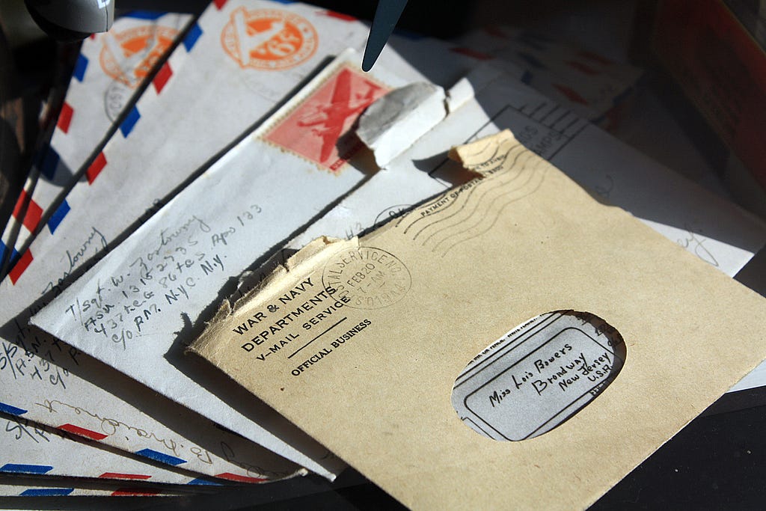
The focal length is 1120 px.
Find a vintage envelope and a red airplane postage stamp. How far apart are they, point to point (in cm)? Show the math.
Vintage envelope: at (216, 253), depth ≈ 36.1 cm
Red airplane postage stamp: at (328, 120), depth ≈ 39.5 cm
Offset in the image plane ≈ 5.8 cm
Depth offset = 39.5 − 36.1 = 3.4 cm
Total distance = √(offset in the image plane² + depth offset²) = √(5.8² + 3.4²) = 6.7 cm
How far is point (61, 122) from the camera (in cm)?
40.1
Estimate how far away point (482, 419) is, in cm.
32.8
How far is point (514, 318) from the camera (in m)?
0.342
